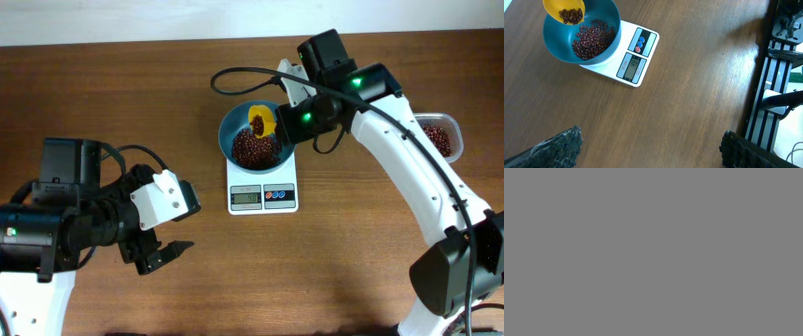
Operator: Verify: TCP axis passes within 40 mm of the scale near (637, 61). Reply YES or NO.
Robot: NO
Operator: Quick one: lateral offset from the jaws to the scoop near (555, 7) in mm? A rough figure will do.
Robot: Left by 179 mm
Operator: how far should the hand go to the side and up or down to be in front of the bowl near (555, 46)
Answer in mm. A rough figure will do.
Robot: Left by 214 mm, up by 1 mm
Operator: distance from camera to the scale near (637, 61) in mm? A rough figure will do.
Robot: 378 mm
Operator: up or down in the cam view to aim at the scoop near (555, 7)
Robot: Up
